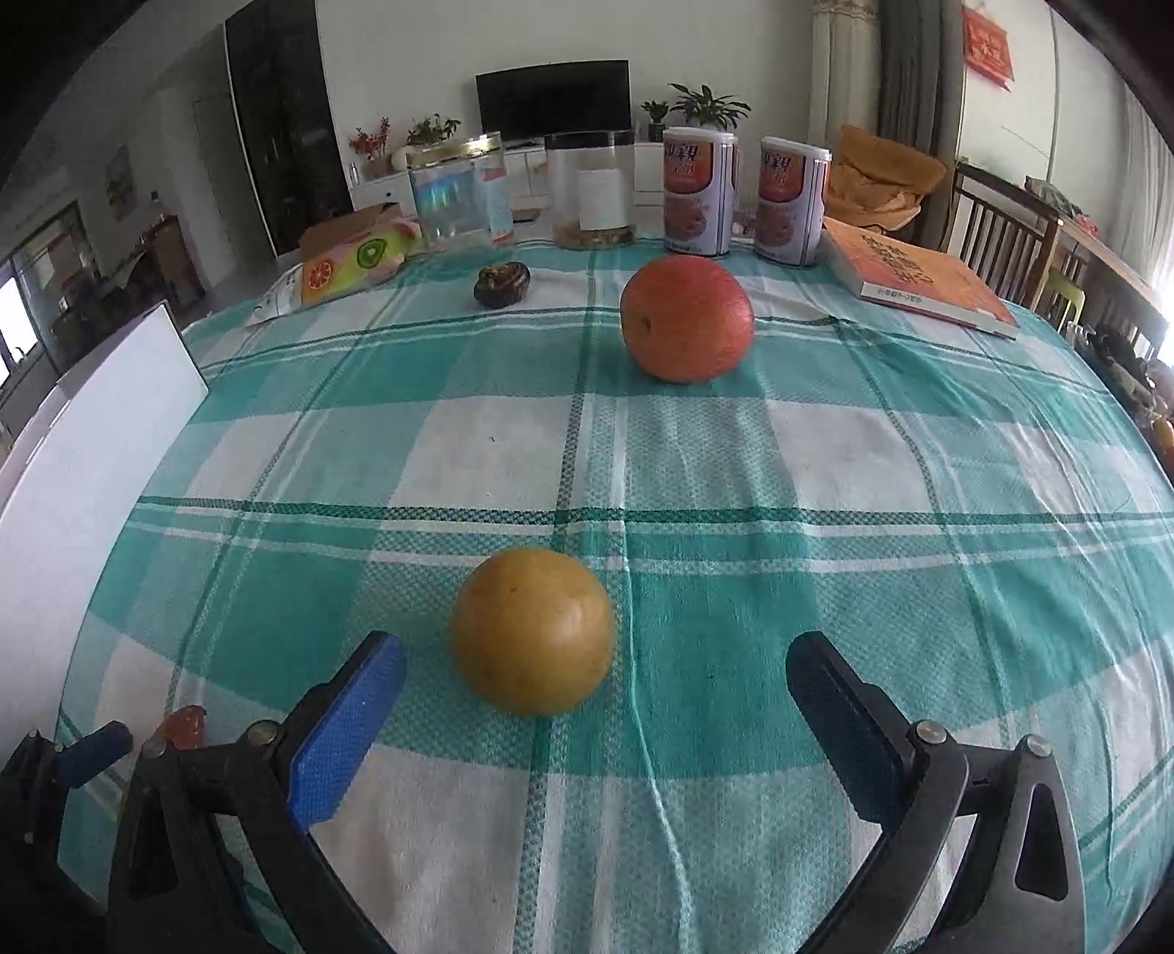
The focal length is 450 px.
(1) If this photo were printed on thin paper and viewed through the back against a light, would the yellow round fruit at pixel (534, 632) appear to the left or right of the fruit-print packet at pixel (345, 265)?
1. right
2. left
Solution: 2
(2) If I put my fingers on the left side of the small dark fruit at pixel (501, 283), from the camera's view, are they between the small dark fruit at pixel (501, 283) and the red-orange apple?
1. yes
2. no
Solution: 2
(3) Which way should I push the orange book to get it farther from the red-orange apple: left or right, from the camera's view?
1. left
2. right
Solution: 2
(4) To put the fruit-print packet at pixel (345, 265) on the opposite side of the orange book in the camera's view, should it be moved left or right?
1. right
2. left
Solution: 1
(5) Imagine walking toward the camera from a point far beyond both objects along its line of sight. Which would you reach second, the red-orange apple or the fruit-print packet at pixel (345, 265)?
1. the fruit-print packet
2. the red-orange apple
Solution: 2
